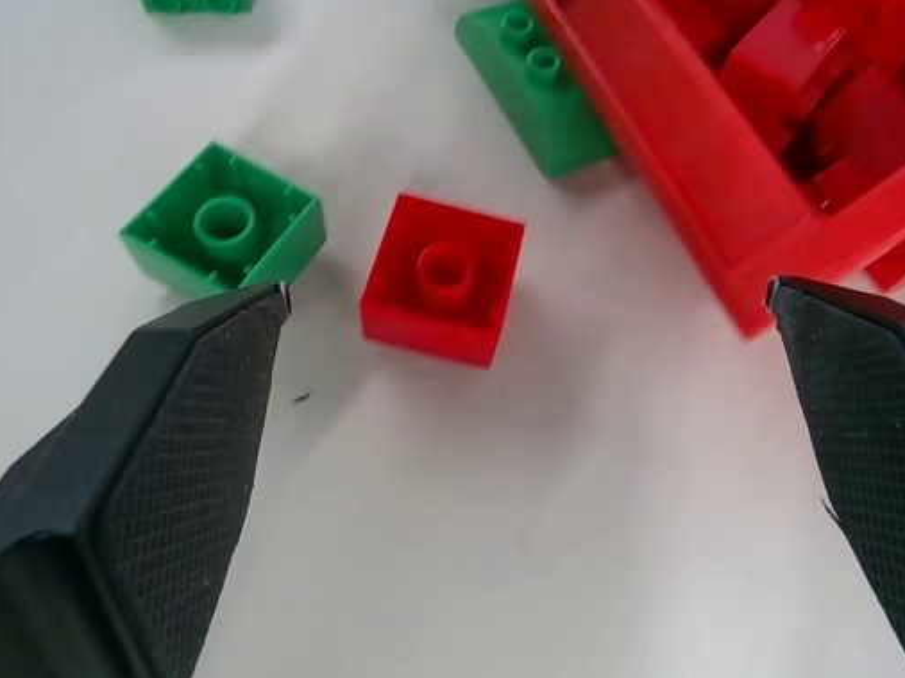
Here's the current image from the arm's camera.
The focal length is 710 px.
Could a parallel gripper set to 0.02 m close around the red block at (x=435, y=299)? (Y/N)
N
